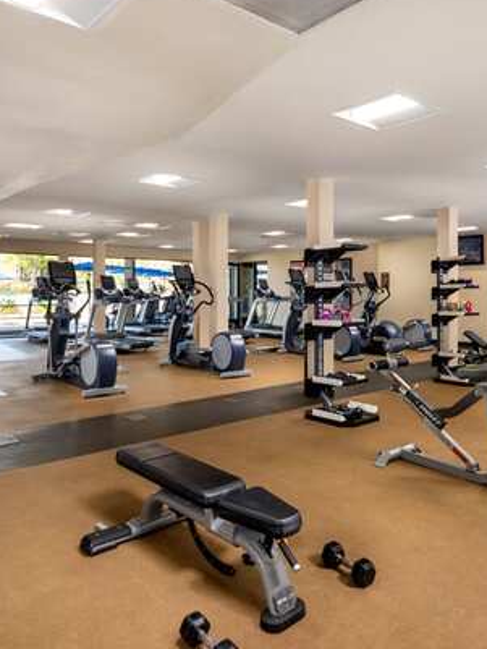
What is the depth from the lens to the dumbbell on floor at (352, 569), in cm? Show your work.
Opposite edges: (321, 550), (375, 580)
Real size across the line of sight ≈ 26.8 cm
Size in pixels = √((375 - 321)² + (580 - 550)²) = 62 px
Focal length ≈ 530 px
Distance = focal length × real size / size in pixels = 530 × 26.8 / 62 = 229.1 cm
